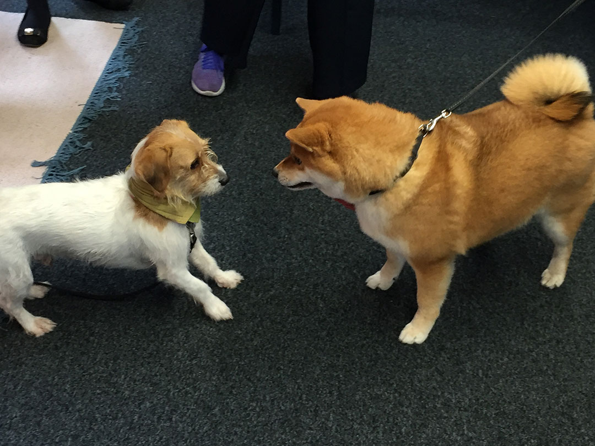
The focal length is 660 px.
### How far do you reckon point <101, 338> is from the purple sneaker at <208, 73> in m?
approximately 0.83m

### Is the green bandana more in the foreground than the purple sneaker? True or false?
true

### Please tell me the depth of point <468, 320> as seen from the camera. Use m.
approximately 1.45m

### Estimate the camera's range to point <107, 333>. Use m.
approximately 1.43m

### Depth of the black leash lying on carpet from the viewer in m?
approximately 1.45m

### Estimate the real-world distance between the green bandana at <163, 205> and point <107, 333>. Use m.
approximately 0.35m

### Quick one: depth of point <101, 338> in m?
approximately 1.42m

### Give me the range from the camera to point <571, 170>. Use m.
approximately 1.27m

